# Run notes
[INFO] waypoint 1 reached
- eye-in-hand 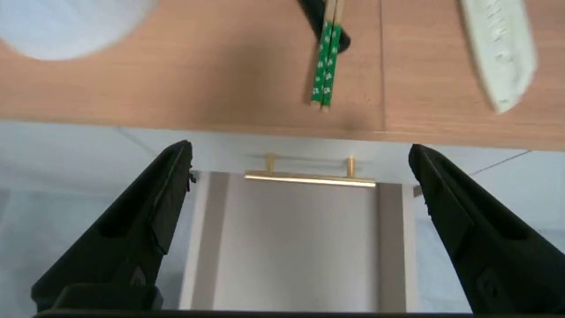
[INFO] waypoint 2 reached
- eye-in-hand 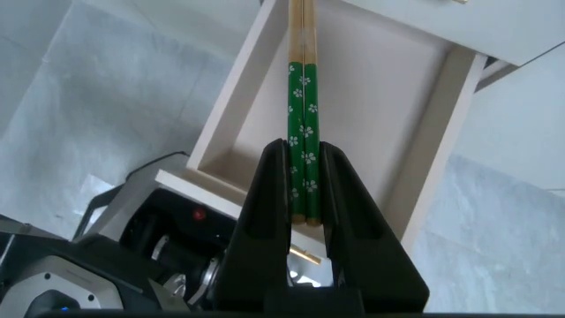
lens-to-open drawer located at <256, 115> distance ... 0.583 m
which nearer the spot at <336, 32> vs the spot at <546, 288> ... the spot at <336, 32>
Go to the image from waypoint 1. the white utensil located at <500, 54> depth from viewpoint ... 0.229 m
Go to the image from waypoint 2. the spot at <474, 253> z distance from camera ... 0.889 m
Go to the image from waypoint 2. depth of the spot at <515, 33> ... 0.372 m
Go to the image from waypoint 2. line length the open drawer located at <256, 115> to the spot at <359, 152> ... 0.218 m
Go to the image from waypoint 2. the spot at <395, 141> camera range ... 0.565 m
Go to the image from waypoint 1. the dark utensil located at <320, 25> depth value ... 0.253 m
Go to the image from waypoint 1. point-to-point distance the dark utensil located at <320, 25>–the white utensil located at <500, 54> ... 0.147 m
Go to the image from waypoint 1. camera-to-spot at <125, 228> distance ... 0.081 m
